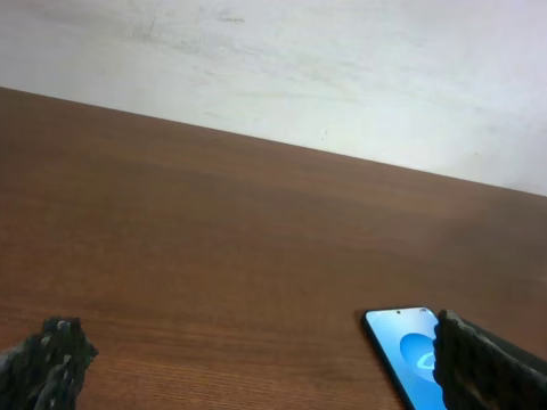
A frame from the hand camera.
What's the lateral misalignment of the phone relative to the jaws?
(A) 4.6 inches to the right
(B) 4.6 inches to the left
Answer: A
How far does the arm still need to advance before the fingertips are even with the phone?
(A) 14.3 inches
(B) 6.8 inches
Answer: B
